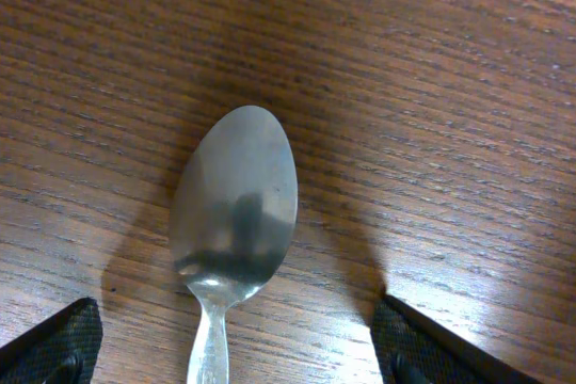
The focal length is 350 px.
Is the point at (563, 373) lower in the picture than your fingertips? yes
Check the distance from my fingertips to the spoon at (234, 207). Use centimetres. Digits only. 3.6
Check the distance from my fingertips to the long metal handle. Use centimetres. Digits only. 1.4
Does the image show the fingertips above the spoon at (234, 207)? no
